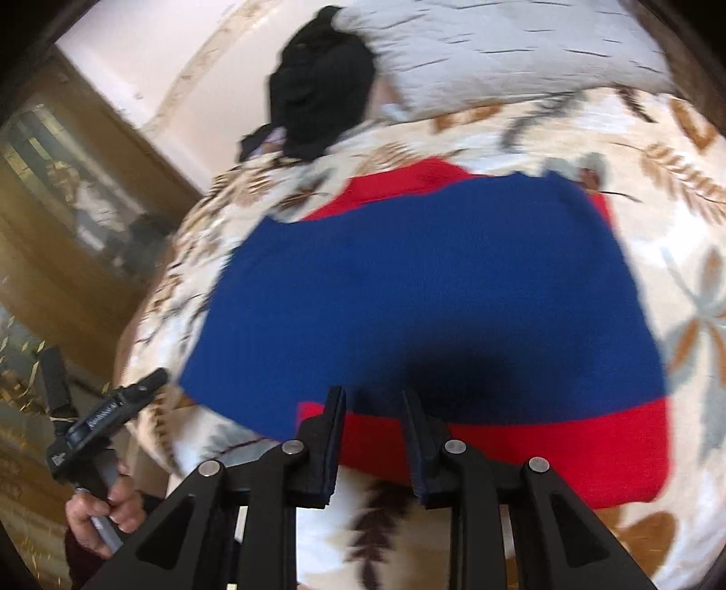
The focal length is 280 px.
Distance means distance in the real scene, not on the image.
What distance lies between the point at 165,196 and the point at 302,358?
4.463 feet

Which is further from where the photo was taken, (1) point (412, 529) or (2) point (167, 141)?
(2) point (167, 141)

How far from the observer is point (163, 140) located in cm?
87.0

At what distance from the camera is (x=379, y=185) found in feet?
0.958

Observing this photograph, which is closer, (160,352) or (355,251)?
(355,251)

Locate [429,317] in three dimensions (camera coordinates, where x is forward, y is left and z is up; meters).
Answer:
(0.161, -0.036, 0.002)

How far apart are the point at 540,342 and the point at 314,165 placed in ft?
1.655

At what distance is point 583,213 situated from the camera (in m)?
0.144

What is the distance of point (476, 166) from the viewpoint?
0.844 ft

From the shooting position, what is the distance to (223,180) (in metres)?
0.711

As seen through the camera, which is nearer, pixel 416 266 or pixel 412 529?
pixel 412 529

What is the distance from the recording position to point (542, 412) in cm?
11.0

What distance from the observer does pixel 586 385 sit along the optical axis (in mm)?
104

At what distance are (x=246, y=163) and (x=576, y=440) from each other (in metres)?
0.849

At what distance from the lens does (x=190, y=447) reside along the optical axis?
0.242m

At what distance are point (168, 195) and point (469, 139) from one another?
134.5 centimetres

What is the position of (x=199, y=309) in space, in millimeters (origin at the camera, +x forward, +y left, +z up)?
(392, 271, 17)
